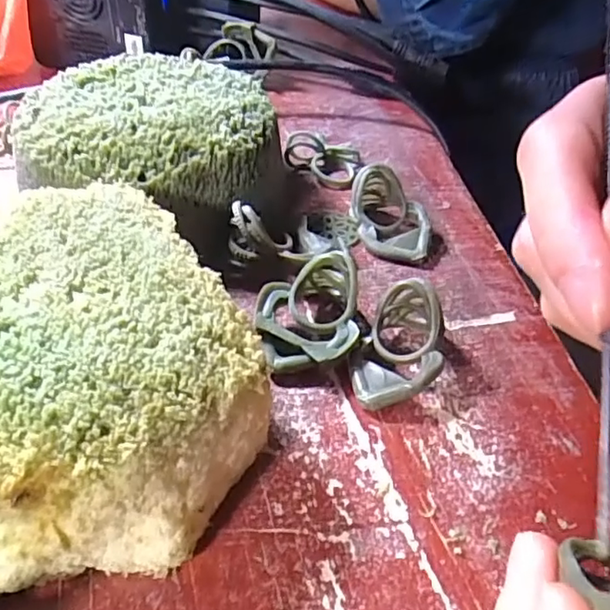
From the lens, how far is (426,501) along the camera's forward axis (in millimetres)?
163

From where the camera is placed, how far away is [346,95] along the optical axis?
13.85 inches

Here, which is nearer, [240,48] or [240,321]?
[240,321]

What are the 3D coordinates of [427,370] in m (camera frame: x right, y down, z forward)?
(0.039, 0.021, 0.183)

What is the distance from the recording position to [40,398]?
0.131 m

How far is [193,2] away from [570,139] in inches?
11.53

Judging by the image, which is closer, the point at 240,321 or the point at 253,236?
the point at 240,321

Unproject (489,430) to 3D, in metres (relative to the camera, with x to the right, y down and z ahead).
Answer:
(0.058, 0.039, 0.182)

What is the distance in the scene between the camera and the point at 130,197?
18.9cm

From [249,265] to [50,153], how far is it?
0.080m

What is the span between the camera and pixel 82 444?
126mm

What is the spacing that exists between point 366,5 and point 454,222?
26.9cm

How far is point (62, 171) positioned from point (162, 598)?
0.145 meters

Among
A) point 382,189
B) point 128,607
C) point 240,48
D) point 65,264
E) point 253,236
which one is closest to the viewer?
point 128,607

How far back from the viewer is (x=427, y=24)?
433 millimetres

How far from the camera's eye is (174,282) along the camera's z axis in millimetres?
161

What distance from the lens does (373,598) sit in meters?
0.143

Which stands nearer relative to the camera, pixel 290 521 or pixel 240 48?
pixel 290 521

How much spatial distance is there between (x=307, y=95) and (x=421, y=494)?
0.863ft

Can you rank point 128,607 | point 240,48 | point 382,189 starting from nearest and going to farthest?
point 128,607 → point 382,189 → point 240,48

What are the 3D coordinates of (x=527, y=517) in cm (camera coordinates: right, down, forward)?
(6.2, 5.9, 16.1)

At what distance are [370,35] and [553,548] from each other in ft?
0.999

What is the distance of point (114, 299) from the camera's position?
15.6 centimetres
